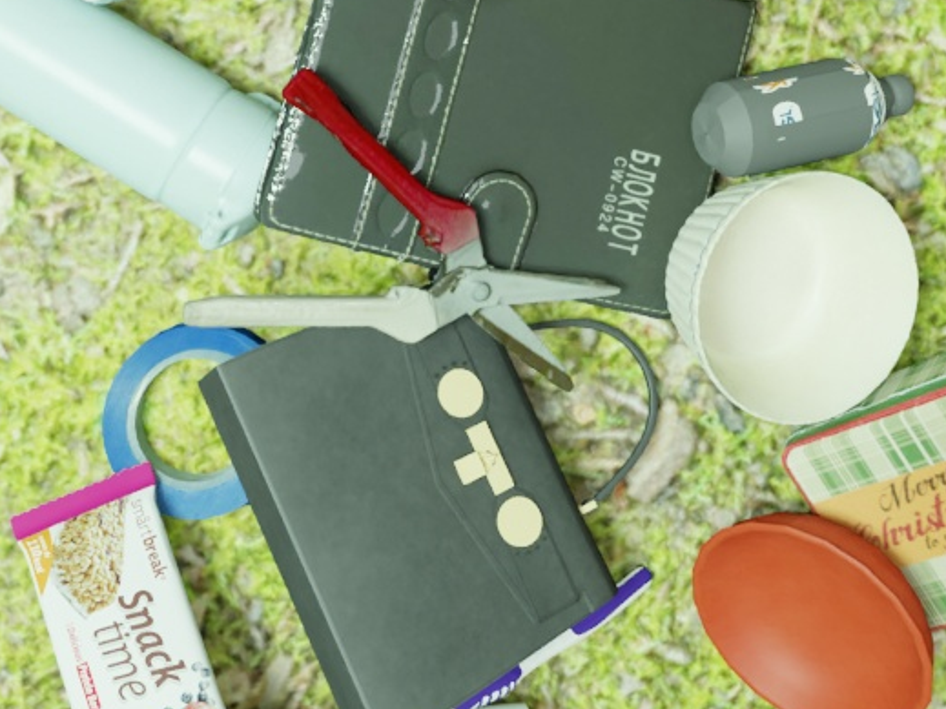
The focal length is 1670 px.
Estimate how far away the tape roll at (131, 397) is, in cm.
80.4
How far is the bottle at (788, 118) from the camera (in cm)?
78.2
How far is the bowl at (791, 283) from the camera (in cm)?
77.2
